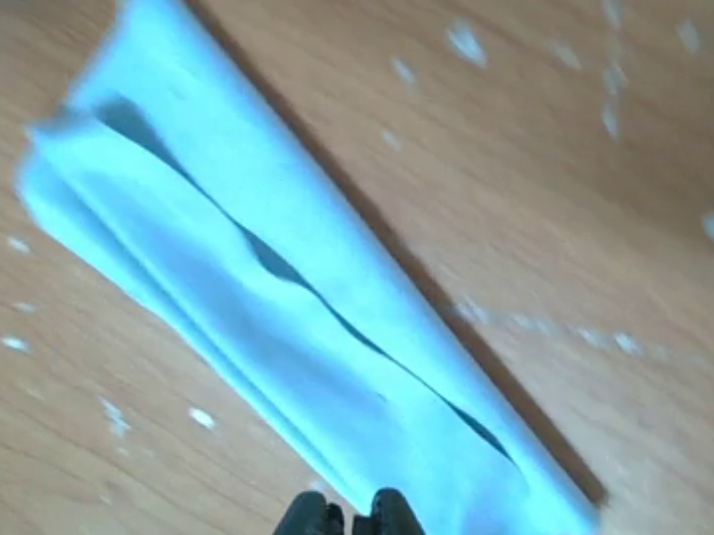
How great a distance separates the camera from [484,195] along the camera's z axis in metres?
0.142

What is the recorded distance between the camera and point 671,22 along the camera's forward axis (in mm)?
123

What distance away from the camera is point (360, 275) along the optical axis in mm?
153

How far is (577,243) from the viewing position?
138 millimetres

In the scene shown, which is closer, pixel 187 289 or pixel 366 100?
pixel 366 100

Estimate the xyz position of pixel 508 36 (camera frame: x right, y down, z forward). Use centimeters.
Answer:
(2.6, -4.0, 13.3)

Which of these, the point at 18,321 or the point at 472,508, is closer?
the point at 472,508

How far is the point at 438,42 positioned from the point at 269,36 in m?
0.034

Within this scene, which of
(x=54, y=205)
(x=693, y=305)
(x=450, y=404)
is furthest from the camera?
(x=54, y=205)

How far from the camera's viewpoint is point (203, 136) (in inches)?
6.27

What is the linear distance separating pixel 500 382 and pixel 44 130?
0.115 meters

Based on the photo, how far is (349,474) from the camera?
161 millimetres

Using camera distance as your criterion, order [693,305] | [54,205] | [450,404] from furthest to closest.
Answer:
1. [54,205]
2. [450,404]
3. [693,305]

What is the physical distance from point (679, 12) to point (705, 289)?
45 millimetres

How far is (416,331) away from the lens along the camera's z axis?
0.152 metres

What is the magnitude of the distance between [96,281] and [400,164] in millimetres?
81

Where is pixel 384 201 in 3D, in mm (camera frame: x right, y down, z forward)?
(5, -13, 149)

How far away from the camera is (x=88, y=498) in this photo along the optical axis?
0.658 ft

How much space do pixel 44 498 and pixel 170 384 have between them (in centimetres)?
6.0

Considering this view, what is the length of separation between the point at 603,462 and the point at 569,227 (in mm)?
45

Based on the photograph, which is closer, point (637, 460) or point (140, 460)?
point (637, 460)

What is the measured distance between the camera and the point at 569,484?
148 millimetres

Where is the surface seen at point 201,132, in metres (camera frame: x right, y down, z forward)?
(-0.032, -0.028, 0.159)
